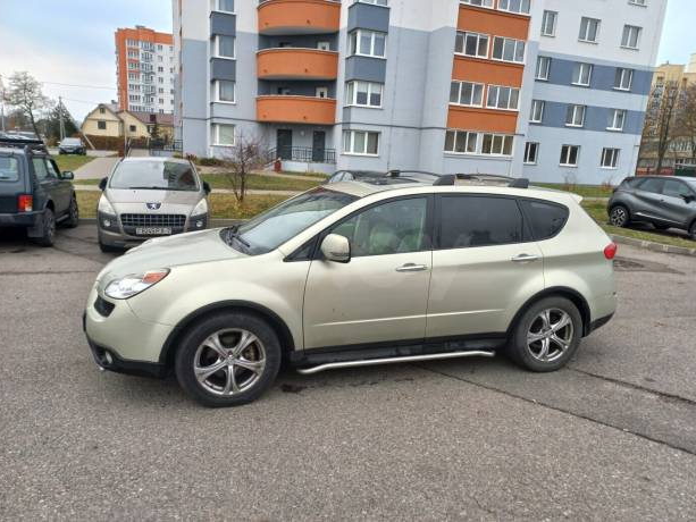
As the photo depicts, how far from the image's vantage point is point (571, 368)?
15.2 ft

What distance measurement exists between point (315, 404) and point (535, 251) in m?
2.25

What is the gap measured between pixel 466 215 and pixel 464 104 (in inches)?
1027

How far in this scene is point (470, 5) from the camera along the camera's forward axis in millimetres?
27322

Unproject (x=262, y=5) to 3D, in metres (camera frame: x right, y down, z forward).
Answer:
(-4.99, -15.01, 29.72)

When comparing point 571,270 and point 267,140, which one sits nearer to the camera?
point 571,270

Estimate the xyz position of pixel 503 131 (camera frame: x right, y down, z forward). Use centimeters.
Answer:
(896, -749, 2919)

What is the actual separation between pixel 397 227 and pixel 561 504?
2179mm

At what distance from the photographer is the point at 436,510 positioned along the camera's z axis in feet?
8.71

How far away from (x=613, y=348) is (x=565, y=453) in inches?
94.1

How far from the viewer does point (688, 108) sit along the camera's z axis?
4409cm

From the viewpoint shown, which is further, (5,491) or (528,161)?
(528,161)

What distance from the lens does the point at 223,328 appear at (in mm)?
3513

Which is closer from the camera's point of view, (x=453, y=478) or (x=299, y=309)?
(x=453, y=478)

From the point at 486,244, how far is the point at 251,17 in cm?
3072

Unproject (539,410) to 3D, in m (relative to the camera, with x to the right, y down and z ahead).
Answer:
(1.43, 1.11, 3.78)

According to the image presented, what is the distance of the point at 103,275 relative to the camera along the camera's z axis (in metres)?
3.79

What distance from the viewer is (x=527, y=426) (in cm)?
354

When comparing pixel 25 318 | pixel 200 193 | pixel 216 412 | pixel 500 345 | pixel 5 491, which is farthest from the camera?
pixel 200 193

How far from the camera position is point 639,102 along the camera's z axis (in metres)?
34.5

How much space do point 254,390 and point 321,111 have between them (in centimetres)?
2832

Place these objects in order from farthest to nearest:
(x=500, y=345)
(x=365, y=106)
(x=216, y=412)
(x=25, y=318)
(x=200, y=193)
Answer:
(x=365, y=106), (x=200, y=193), (x=25, y=318), (x=500, y=345), (x=216, y=412)

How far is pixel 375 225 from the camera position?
13.0ft
